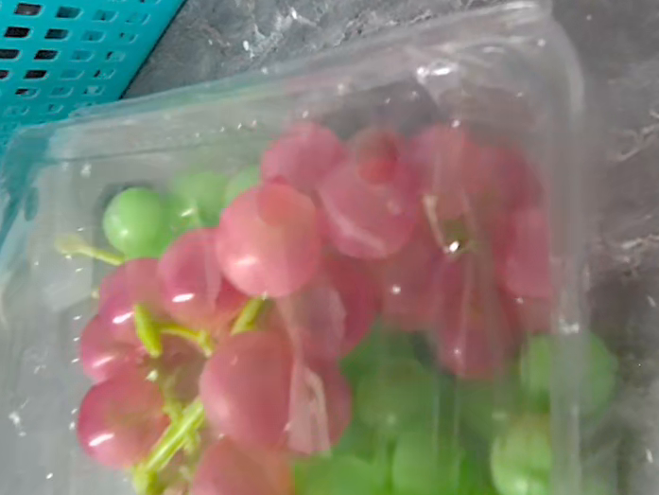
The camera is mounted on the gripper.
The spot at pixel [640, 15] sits 5.3 in from the camera.
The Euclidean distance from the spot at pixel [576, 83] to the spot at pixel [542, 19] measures 0.7 in.
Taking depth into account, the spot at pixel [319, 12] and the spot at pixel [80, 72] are 4.3 in apart.
